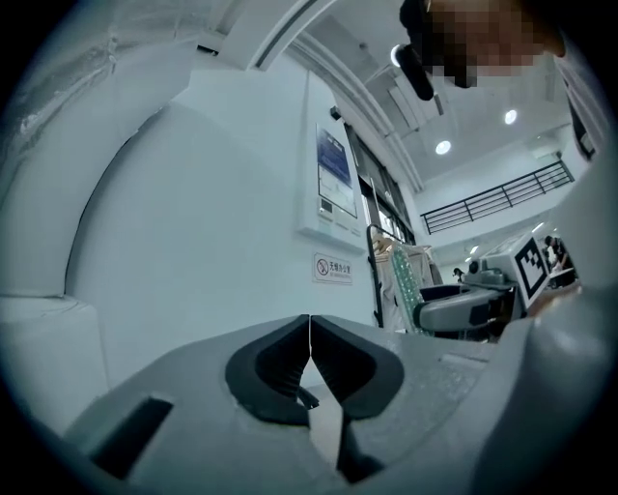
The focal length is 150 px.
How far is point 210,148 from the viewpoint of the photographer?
1.173ft

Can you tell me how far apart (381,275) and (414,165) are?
17.031 feet

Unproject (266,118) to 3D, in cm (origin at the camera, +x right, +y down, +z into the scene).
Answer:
(-20.7, -62.4, 57.0)

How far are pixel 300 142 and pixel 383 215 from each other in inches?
79.82

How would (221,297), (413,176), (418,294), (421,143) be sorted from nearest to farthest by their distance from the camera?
(418,294) < (221,297) < (421,143) < (413,176)

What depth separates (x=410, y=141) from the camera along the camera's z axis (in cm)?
330.5

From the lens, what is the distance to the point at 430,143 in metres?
3.166

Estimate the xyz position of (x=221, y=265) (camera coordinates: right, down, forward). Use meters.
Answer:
(-0.218, 0.051, 0.330)

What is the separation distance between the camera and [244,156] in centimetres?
44.4

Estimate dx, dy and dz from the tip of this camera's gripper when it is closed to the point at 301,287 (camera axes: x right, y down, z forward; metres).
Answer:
(-0.033, 0.089, 0.366)

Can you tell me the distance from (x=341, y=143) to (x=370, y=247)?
2.791 ft

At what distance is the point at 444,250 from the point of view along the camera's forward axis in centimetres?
387.7

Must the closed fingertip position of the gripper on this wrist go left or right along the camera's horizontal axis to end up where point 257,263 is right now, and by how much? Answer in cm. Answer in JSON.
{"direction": "left", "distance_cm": 15.5}

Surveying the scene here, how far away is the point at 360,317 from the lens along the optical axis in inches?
25.01

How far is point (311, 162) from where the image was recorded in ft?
2.089

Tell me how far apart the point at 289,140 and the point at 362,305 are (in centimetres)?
89.7

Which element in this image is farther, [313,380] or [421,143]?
[421,143]

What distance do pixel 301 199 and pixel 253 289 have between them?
374 mm

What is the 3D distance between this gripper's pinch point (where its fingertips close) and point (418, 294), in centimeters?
9.7

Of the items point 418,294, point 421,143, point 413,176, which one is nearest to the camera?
point 418,294

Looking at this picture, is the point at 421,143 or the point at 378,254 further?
the point at 421,143

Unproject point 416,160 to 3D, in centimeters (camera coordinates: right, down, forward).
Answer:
(357.2, -282.9, 379.5)

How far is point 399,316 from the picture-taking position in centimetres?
91.7

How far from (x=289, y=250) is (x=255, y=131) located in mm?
526

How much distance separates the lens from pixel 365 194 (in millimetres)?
1936

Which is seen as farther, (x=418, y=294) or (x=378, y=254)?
(x=378, y=254)

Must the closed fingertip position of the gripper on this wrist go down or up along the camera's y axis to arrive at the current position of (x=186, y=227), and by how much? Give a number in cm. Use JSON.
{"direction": "up", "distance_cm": 9.5}
